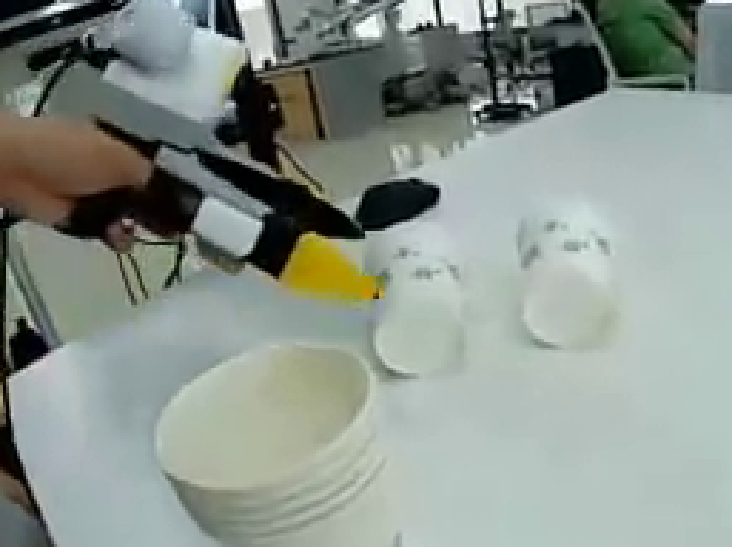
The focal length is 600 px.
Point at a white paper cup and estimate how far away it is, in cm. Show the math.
Pixel: (417, 331)
Edge pixels: (378, 302), (463, 293)
Size in pixels = √((463 - 378)² + (302 - 293)²) = 85 px
Actual size ≈ 5.1 cm
Distance = focal length × actual size / size in pixels = 600 × 5.1 / 85 = 36.0 cm
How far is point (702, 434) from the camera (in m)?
0.274
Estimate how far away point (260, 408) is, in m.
0.205
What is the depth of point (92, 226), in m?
0.315
